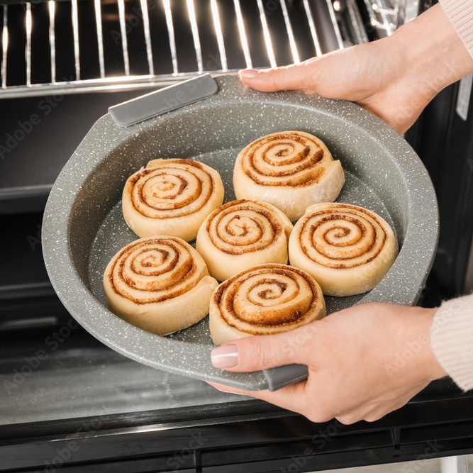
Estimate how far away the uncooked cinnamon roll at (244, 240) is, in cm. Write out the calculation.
Endpoints: (195, 241), (287, 241)
Physical size ~ 6.8 cm
Size in pixels = 287 - 195 = 92 px
Focal length ~ 1510 px
Distance from the camera = focal length * physical size / size in pixels = 1510 * 6.8 / 92 = 111.6 cm
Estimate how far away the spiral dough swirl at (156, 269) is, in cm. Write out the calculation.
Endpoints: (105, 271), (208, 271)
Physical size ~ 7.4 cm
Size in pixels = 208 - 105 = 103 px
Distance from the camera = focal length * physical size / size in pixels = 1510 * 7.4 / 103 = 108.5 cm
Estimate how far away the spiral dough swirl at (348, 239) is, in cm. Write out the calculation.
Endpoints: (298, 236), (387, 236)
Physical size ~ 6.5 cm
Size in pixels = 387 - 298 = 89 px
Distance from the camera = focal length * physical size / size in pixels = 1510 * 6.5 / 89 = 110.3 cm
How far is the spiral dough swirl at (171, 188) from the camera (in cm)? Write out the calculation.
Endpoints: (127, 181), (214, 181)
Physical size ~ 6.5 cm
Size in pixels = 214 - 127 = 87 px
Distance from the camera = focal length * physical size / size in pixels = 1510 * 6.5 / 87 = 112.8 cm
